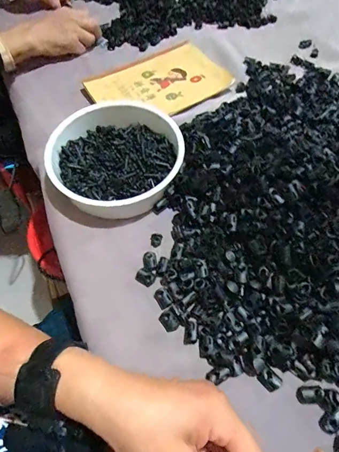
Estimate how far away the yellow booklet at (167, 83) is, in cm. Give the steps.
Endpoints: (94, 102), (210, 59)
True size ~ 20.1 cm
Apparent size = sqrt((210 - 94)**2 + (102 - 59)**2) = 124 px
Focal length ~ 320 px
Depth = focal length * true size / apparent size = 320 * 20.1 / 124 = 51.9 cm
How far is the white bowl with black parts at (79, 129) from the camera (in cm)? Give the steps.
Endpoints: (44, 158), (184, 158)
True size ~ 17.6 cm
Apparent size = 184 - 44 = 140 px
Depth = focal length * true size / apparent size = 320 * 17.6 / 140 = 40.2 cm
